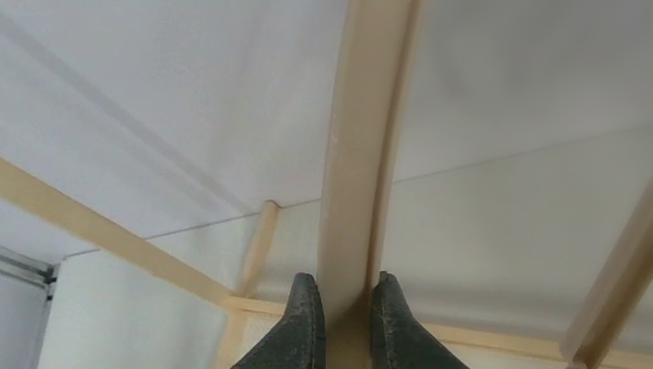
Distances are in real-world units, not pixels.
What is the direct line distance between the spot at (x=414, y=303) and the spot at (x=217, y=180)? approximately 10.5 inches
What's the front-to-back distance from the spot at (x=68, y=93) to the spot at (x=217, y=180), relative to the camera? approximately 5.1 inches
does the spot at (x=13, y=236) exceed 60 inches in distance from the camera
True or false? false
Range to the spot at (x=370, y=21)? approximately 4.1 inches
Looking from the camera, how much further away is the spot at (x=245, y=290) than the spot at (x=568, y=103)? approximately 5.5 inches
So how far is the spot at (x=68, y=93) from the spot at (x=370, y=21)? approximately 17.8 inches
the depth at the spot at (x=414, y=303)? approximately 21.3 inches
